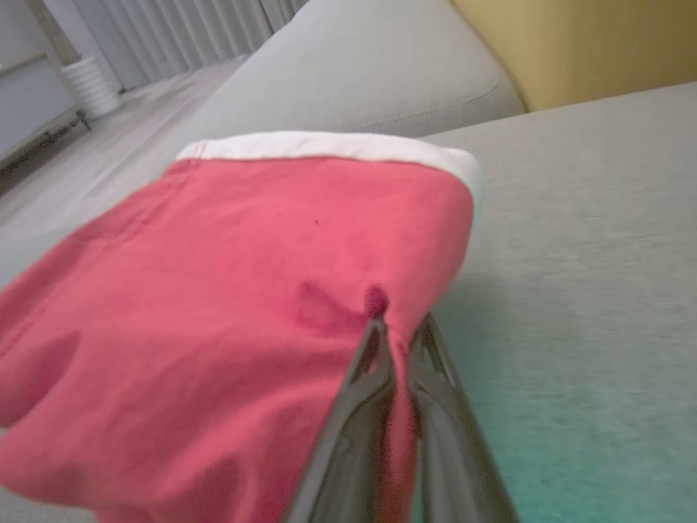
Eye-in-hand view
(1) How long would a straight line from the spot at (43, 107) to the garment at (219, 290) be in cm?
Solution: 318.7cm
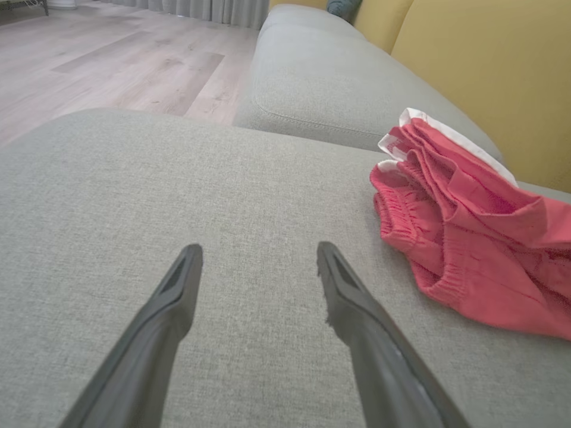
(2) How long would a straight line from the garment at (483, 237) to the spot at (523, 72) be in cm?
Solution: 71.2cm
